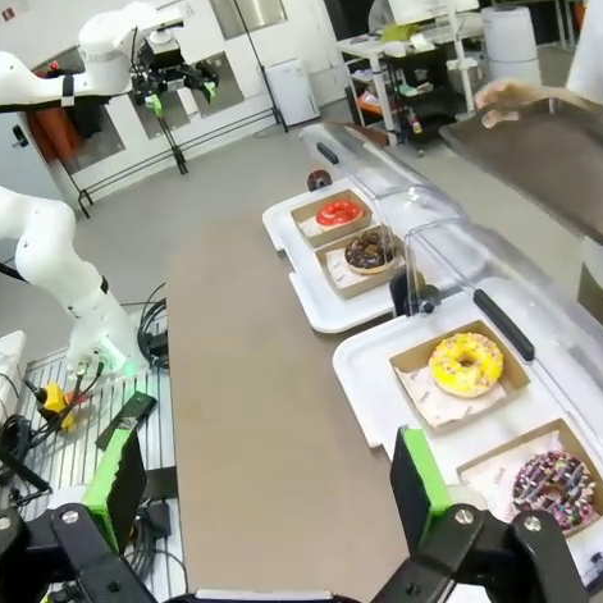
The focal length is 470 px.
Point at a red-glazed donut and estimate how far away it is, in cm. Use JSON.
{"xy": [342, 211], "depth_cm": 90.0}
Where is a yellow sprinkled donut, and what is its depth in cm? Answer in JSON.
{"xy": [467, 360], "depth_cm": 55.5}
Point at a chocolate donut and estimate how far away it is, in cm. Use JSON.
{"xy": [556, 484], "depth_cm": 37.3}
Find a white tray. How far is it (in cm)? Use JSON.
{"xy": [383, 410], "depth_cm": 56.6}
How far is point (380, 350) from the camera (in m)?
0.633
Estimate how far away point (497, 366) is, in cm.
51.5
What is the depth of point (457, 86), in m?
2.873
